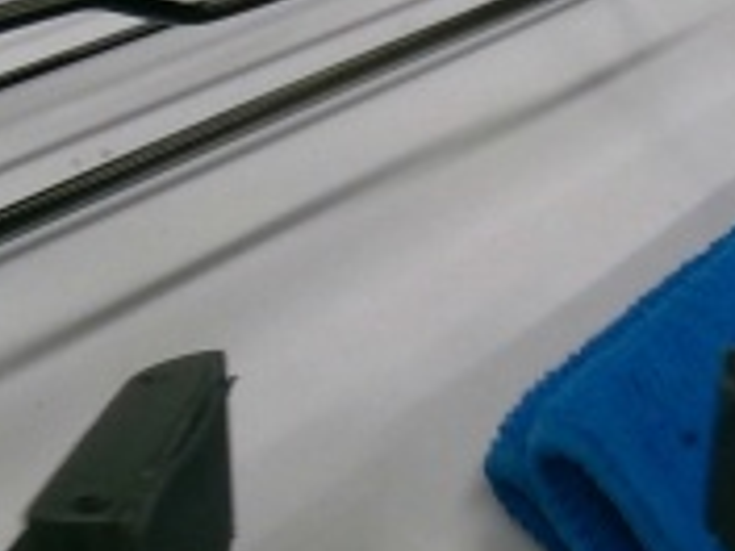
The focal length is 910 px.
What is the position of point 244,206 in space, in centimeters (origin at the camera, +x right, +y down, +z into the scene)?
(-2.3, -1.3, 17.4)

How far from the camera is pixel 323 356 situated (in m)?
0.16

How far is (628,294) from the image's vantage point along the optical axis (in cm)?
17.2

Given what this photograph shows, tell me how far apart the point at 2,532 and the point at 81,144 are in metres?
0.08

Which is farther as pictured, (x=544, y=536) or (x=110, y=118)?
(x=110, y=118)

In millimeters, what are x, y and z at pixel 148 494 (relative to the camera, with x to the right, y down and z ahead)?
(-17, 17, 69)

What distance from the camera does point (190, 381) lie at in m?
0.09

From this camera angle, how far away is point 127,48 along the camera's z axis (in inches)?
7.61

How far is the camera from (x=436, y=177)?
0.18 meters

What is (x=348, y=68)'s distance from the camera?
0.637 feet

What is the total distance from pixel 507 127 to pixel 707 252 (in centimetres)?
4.9

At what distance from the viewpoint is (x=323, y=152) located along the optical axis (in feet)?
0.60

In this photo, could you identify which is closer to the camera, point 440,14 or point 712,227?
point 712,227

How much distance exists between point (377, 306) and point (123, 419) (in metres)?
0.08

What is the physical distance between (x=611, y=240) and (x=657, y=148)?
2.9cm

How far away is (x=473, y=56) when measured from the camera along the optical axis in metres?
0.20

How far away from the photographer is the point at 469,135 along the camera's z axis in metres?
0.19

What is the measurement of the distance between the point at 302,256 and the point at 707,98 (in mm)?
102

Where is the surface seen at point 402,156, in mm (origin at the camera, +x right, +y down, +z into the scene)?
(7, -24, 185)

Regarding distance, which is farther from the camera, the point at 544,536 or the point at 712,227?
the point at 712,227

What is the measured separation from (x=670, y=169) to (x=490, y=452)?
0.265ft

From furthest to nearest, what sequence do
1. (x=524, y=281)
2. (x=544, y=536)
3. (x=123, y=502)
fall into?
(x=524, y=281) → (x=544, y=536) → (x=123, y=502)

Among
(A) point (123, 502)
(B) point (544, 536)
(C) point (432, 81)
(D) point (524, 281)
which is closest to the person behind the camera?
(A) point (123, 502)
